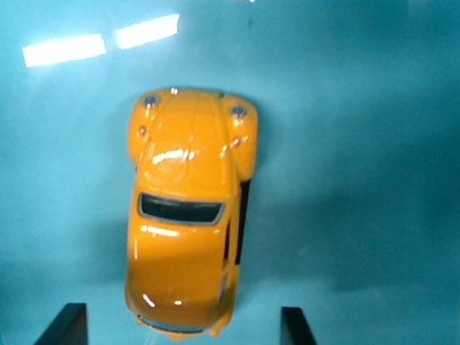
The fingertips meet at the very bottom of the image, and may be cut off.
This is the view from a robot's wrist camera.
Which way is the teal bin seen at <401, 159> from the gripper, left or right? Return JSON.
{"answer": "right"}

How far is the car seen at <191, 136> from my fingertips? Report lengths in inches. Round it. Return JSON.
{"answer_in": 3}

Work out whether, in its camera frame, the gripper shifts up or down to point straight at the teal bin seen at <401, 159>. Return JSON.
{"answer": "up"}

